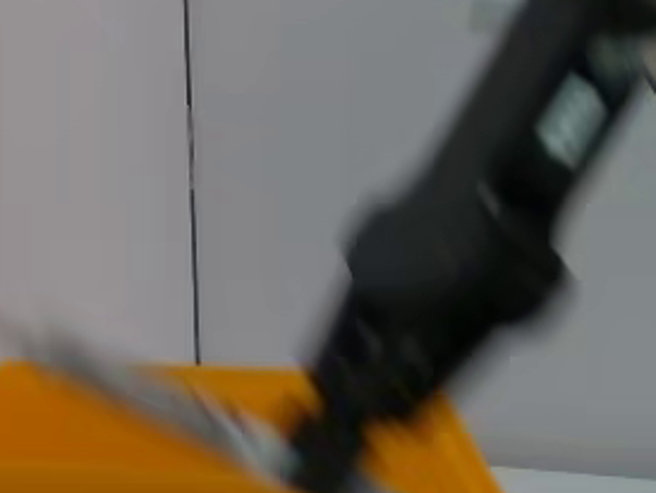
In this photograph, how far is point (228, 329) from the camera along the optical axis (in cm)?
92.6

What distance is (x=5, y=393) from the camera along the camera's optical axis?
0.594 metres

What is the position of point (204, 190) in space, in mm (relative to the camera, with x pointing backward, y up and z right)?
(-918, 35, -77)

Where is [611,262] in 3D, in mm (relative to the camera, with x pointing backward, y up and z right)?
(-837, -9, 164)

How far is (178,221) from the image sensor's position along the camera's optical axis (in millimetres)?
906

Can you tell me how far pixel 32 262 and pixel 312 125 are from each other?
0.207 metres

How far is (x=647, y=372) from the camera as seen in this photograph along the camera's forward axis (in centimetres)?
83.8

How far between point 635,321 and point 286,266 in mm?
218

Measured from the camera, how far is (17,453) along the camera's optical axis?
596 mm

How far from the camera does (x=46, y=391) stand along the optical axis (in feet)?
1.957

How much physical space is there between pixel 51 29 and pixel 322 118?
0.612 ft

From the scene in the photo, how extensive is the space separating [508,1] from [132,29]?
21.8 cm

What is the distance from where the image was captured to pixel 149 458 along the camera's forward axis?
586 mm

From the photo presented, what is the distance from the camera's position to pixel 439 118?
861 mm

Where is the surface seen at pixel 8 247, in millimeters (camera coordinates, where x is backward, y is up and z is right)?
(-739, 0, -158)

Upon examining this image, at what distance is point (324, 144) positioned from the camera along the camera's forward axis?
0.888 m
